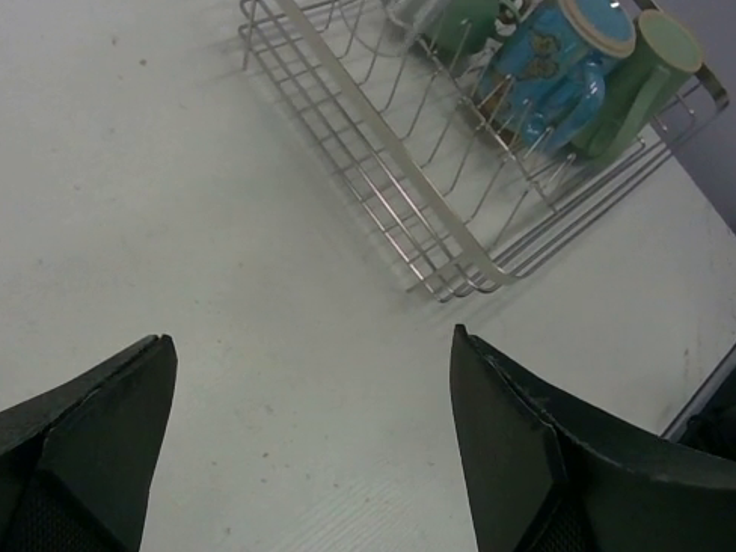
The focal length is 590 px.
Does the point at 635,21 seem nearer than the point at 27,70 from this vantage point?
No

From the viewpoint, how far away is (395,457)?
0.415 m

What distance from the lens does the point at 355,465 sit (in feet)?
1.313

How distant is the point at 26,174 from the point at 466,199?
0.356 meters

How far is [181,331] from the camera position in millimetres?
383

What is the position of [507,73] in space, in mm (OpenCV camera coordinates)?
(124, -181, 531)

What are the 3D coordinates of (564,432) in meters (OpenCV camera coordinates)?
(0.029, 0.023, 0.089)

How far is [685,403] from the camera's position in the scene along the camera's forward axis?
566mm

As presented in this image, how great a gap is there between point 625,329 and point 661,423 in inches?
3.51

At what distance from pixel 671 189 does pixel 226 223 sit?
1.740 ft

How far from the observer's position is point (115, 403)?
11.0 centimetres

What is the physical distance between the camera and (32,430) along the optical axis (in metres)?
0.085

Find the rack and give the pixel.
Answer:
(450,252)

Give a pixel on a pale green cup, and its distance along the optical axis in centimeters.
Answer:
[638, 79], 53.2 centimeters

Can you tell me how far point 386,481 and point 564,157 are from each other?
39.0 cm

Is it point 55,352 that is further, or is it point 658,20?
point 658,20

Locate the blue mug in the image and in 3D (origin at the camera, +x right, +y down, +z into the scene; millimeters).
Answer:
(552,64), at (155, -178, 501)

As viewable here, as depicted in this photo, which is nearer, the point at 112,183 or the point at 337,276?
the point at 112,183

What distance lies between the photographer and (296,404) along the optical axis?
39.8cm

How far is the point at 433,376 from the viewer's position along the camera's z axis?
455mm
